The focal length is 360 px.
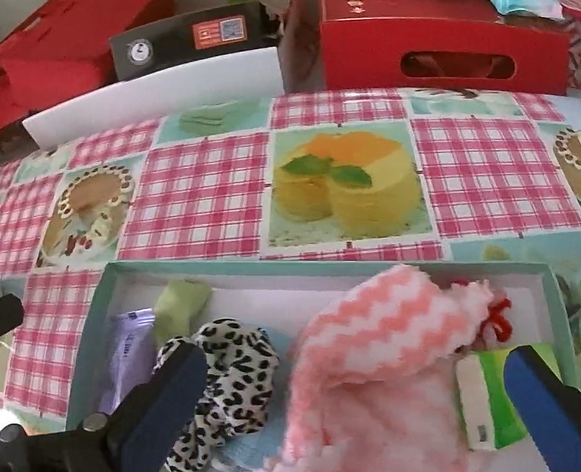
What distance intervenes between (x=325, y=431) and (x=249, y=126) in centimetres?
26.2

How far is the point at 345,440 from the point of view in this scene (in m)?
0.123

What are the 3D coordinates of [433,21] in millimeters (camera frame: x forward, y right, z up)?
(329, 151, 247)

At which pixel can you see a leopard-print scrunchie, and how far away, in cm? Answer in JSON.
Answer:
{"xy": [230, 378], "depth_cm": 13.5}

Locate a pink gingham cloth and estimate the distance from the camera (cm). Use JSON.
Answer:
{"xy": [486, 169], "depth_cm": 24.7}

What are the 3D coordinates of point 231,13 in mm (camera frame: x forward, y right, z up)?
(325, -72, 234)

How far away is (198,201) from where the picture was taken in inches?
11.01

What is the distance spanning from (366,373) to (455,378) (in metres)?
0.047

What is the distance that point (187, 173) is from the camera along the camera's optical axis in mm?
299

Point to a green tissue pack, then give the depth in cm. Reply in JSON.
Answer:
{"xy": [491, 404], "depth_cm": 12.2}

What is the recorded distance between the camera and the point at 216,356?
0.149 m

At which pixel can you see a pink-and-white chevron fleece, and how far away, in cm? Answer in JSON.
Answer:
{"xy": [375, 390], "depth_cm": 14.8}

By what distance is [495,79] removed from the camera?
13.95 inches

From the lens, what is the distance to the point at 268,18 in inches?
13.12

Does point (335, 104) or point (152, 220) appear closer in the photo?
point (152, 220)

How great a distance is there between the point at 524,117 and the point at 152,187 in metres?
0.349

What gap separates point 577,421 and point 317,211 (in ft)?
0.701

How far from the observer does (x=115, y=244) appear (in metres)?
0.274

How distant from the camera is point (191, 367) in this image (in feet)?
0.321

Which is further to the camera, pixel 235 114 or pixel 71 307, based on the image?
pixel 235 114

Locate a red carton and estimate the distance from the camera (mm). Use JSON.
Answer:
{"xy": [439, 42], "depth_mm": 342}

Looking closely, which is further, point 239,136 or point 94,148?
point 94,148

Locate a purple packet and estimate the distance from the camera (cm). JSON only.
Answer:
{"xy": [126, 343], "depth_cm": 18.8}
